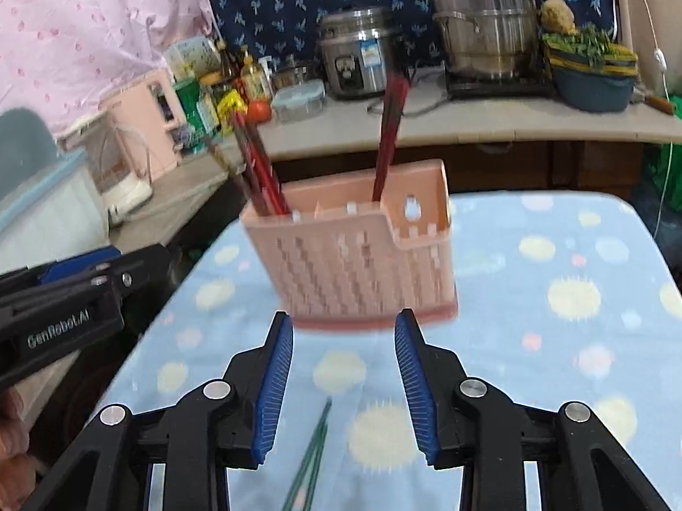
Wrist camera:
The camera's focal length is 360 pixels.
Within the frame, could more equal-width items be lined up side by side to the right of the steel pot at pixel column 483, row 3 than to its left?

No

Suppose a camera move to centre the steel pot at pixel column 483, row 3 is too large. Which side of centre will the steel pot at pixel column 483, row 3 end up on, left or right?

Left

